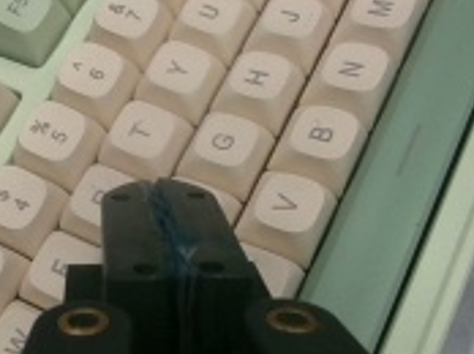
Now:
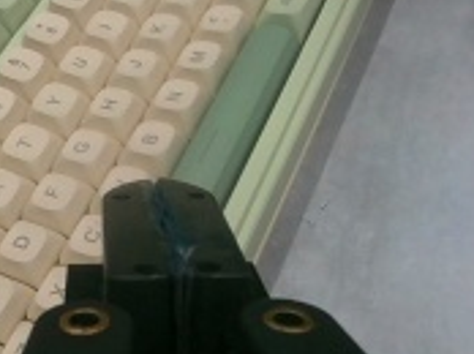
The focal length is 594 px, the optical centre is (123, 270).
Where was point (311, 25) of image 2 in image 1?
out of view
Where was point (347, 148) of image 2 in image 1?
out of view
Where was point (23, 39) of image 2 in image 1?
out of view
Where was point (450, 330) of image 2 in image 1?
out of view
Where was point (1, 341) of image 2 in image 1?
out of view
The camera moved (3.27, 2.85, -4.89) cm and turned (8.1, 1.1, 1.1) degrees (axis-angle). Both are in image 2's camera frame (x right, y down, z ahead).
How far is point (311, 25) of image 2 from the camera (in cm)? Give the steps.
Match in image 1: out of view, so can't triangulate
Depth ≈ 20.8 cm
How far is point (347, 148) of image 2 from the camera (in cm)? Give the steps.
Match in image 1: out of view, so can't triangulate
Depth ≈ 20.3 cm
